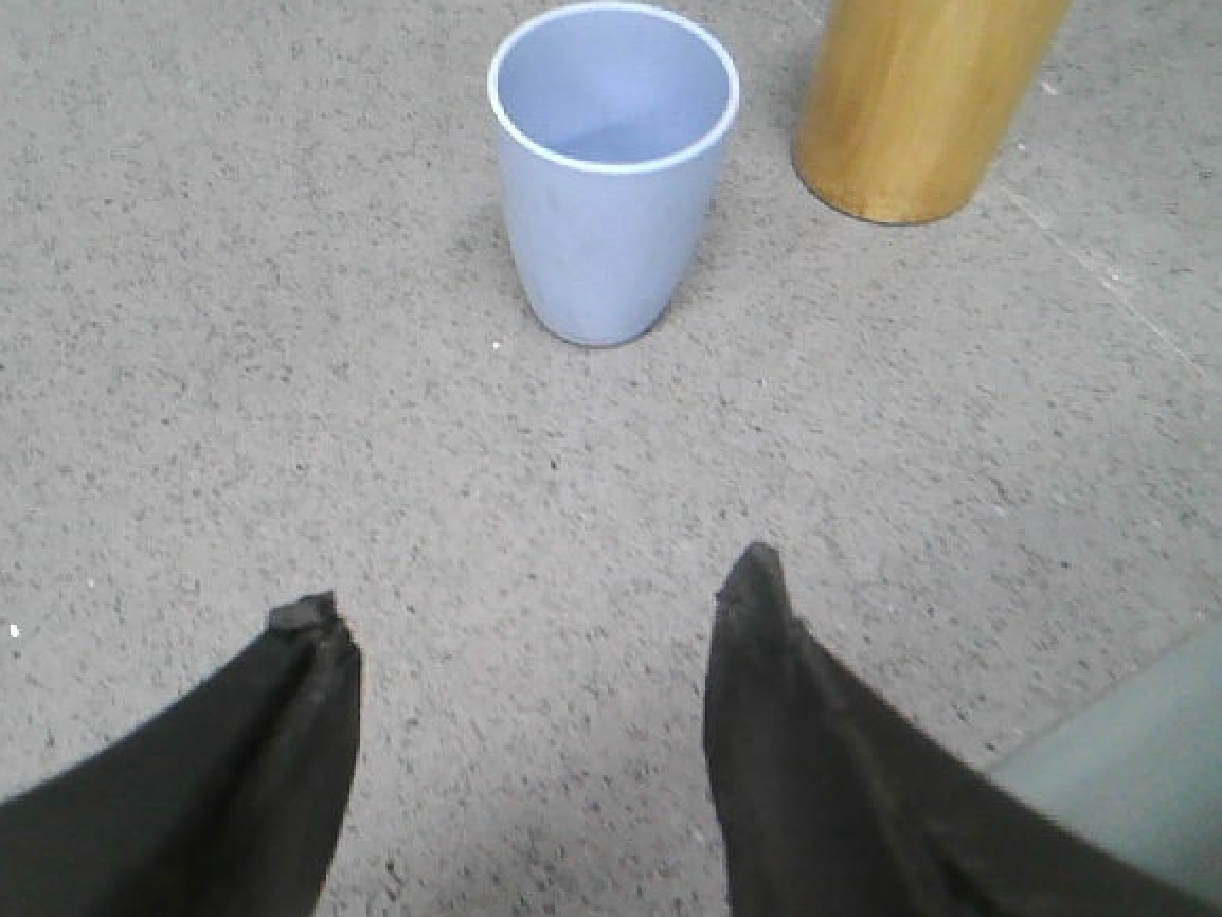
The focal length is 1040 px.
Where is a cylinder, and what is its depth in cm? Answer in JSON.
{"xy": [928, 60], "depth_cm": 37.0}
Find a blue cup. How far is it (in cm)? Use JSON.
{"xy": [615, 94], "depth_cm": 36.5}
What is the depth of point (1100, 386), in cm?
39.3
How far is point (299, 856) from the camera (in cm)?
9.7
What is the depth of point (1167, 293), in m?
0.417
